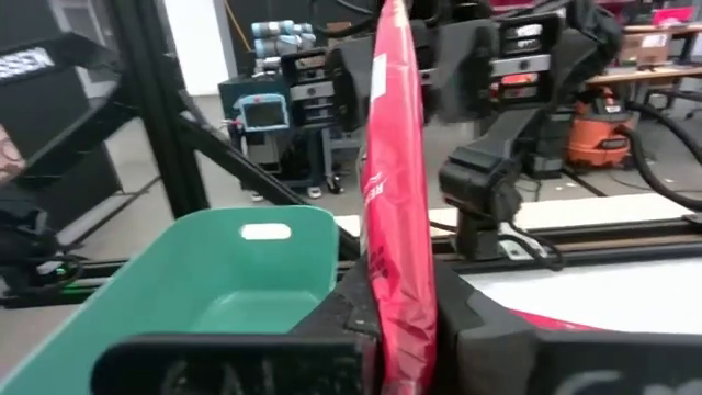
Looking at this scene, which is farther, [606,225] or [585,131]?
[585,131]

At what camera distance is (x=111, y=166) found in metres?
2.850

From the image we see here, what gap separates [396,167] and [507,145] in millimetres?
381

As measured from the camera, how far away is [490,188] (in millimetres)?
404

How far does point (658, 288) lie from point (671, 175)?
2.803 meters

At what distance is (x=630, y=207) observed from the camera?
1.885ft

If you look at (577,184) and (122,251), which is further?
(577,184)

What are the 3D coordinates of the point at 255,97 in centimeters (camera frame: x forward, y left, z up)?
(229.9, 63.3, 66.7)

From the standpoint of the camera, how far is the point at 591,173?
2.601 m

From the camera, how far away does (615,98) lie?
2584mm

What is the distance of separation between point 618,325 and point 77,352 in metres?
0.496

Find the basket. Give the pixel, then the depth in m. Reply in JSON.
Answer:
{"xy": [221, 286], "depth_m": 0.428}

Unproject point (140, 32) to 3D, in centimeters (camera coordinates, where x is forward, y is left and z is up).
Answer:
(32.5, 19.6, 15.5)

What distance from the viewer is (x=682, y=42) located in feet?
9.050

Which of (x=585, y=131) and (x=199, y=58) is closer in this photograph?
(x=585, y=131)

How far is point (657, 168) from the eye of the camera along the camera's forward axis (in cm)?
259.4

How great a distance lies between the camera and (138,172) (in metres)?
3.250

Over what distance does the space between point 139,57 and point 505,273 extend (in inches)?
18.87
